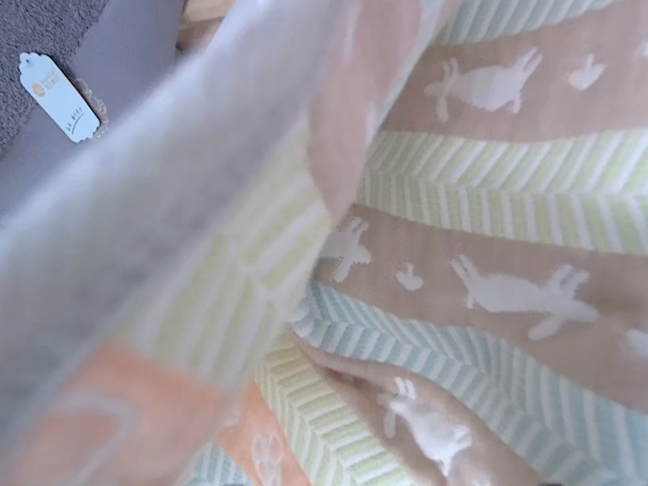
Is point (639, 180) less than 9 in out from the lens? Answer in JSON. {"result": true}
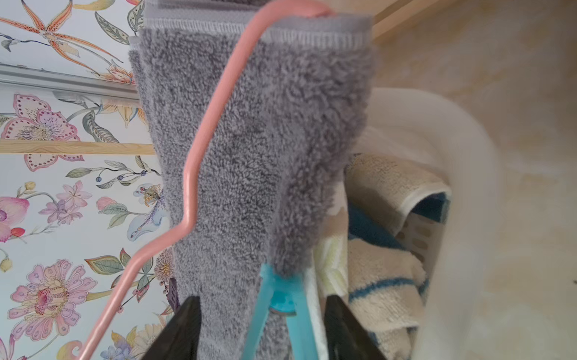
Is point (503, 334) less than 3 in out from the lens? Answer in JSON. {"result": false}
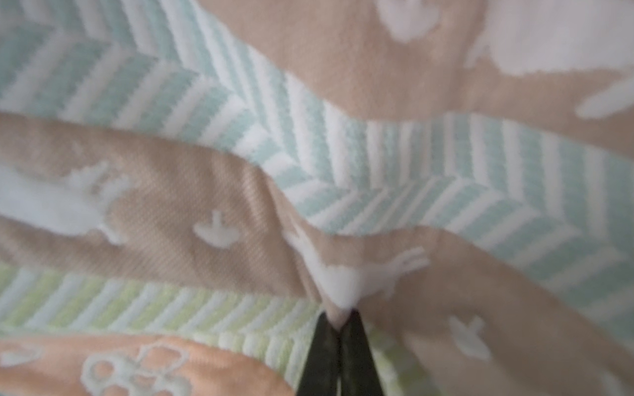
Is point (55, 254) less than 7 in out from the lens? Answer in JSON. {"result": true}
